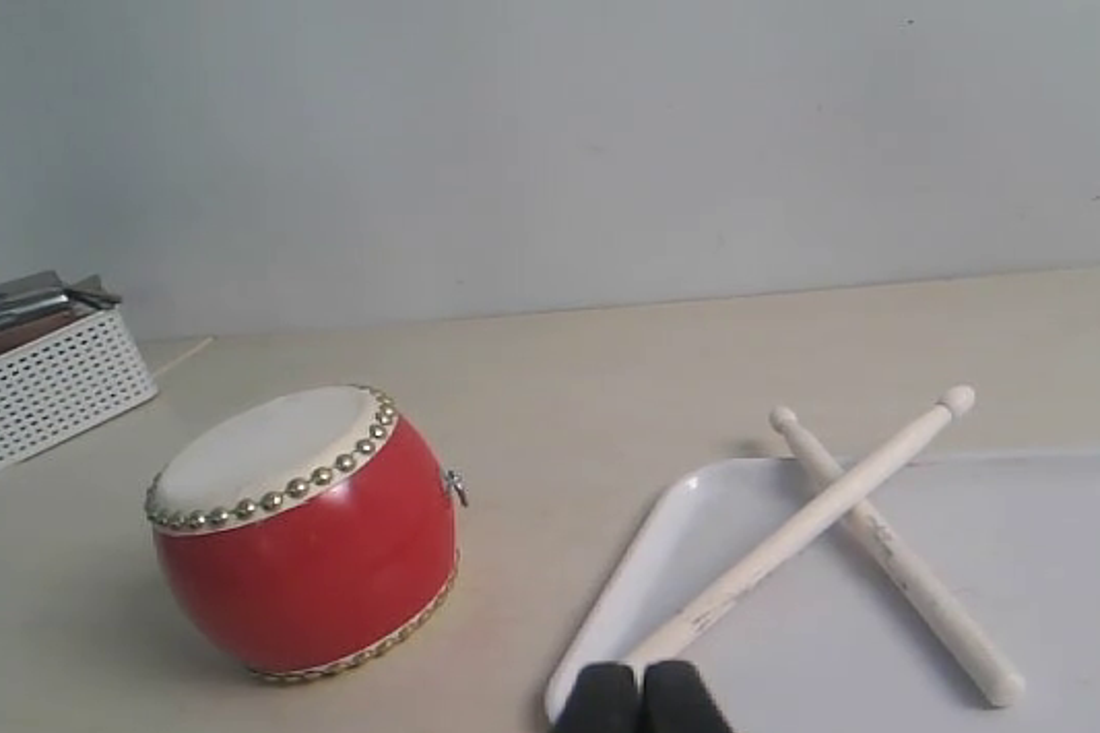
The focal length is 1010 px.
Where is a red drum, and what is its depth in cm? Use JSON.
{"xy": [300, 521], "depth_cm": 43.9}
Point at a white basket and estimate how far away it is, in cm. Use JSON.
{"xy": [48, 391], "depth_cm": 88.9}
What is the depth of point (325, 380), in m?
0.851
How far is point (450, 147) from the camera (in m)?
0.778
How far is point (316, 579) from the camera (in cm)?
44.8
